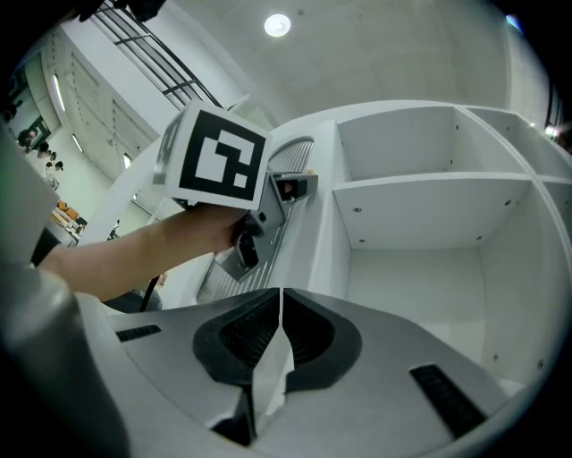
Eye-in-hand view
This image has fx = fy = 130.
Input: More than 46 mm between the camera and the spot at x=207, y=162?
Output: Yes.
Input: Depth reading at the spot at x=321, y=248 (millimeters)?
Output: 164
Input: What's the camera depth reading for the spot at x=298, y=139 (millimeters)?
Output: 403
